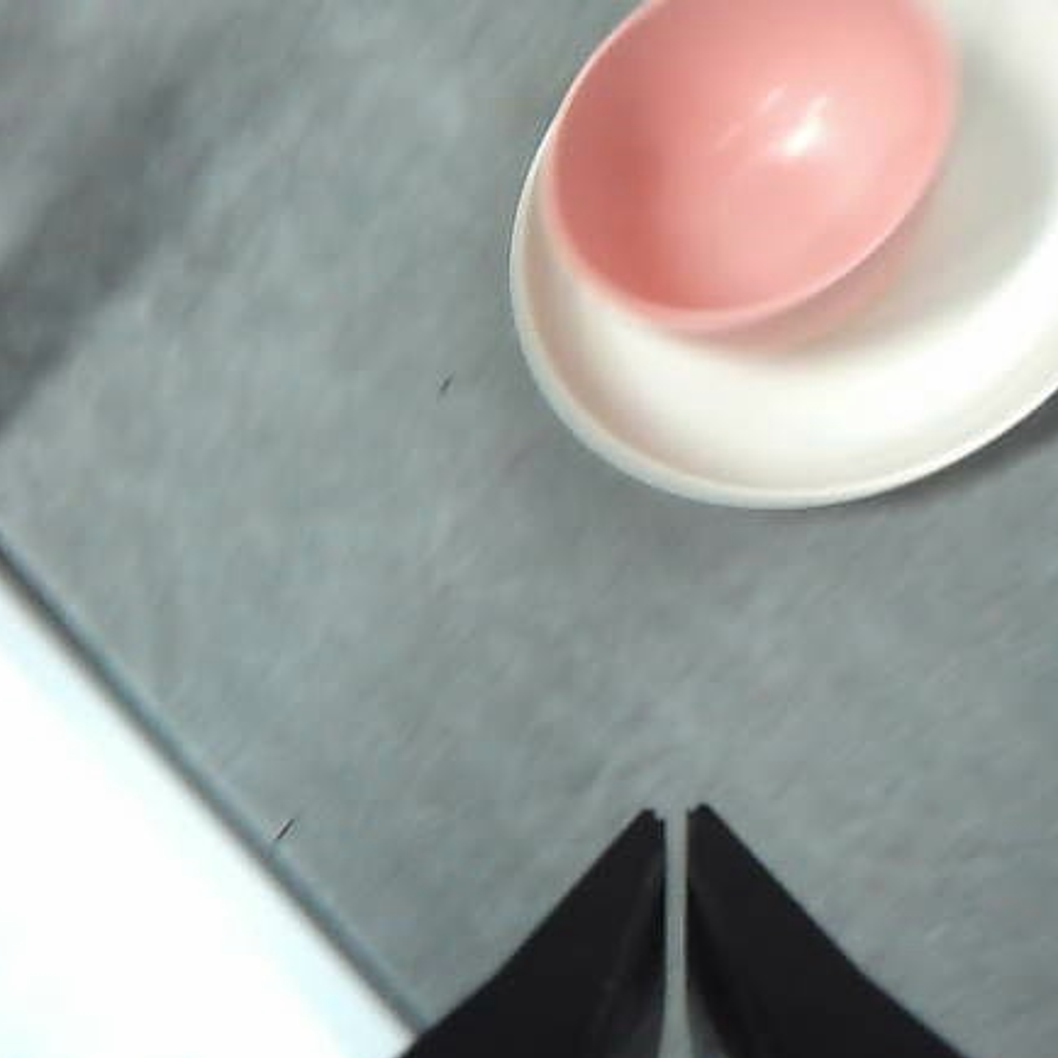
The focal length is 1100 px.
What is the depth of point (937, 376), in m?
0.333
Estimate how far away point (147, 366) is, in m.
0.441
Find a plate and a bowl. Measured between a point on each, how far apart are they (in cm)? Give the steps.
Plate: at (1010, 274), depth ≈ 33.9 cm
Bowl: at (739, 147), depth ≈ 37.6 cm
Offset in the image plane ≈ 9.7 cm
Depth offset = 37.6 − 33.9 = 3.7 cm
Total distance = √(offset in the image plane² + depth offset²) = √(9.7² + 3.7²) = 10.4 cm
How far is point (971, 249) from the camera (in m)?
0.347
